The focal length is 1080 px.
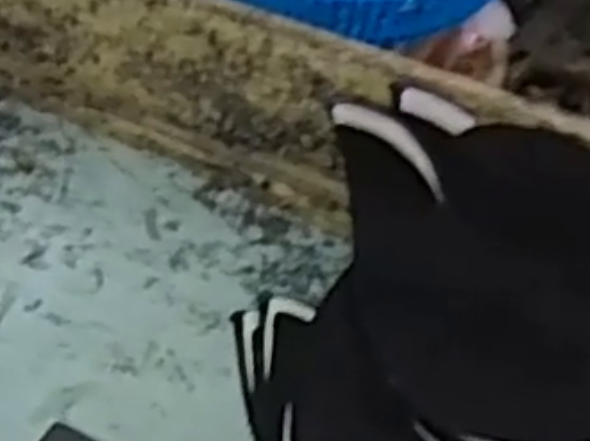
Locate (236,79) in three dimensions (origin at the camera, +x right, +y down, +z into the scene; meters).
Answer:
(-0.033, -0.081, 0.621)

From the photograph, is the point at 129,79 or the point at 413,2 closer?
the point at 129,79

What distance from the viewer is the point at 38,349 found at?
56.3 cm

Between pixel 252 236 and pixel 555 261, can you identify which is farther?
pixel 252 236

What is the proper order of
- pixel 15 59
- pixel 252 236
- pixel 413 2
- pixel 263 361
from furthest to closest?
pixel 413 2, pixel 15 59, pixel 252 236, pixel 263 361

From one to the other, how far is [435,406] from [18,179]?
29.5 centimetres

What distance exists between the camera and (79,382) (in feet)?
1.816

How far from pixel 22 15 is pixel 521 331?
364 millimetres

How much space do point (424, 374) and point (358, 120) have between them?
0.455 feet

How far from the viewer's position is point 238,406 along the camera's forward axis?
0.550 metres

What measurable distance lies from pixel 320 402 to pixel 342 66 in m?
0.175

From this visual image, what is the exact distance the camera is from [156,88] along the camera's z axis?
0.666m

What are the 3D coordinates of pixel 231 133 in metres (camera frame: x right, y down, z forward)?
(-0.039, -0.053, 0.657)

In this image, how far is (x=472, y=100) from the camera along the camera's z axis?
554 millimetres

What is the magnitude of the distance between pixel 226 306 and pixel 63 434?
135 millimetres

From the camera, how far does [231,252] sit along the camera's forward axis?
625 millimetres

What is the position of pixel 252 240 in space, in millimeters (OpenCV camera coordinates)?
(-25, 11, 632)

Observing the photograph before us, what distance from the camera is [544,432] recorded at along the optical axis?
1.660 ft

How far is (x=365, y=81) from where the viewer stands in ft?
1.872

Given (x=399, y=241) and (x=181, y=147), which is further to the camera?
(x=181, y=147)

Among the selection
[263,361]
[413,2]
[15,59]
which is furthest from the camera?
[413,2]

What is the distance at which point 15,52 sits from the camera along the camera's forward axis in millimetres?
716

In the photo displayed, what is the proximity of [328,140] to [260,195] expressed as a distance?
0.064m
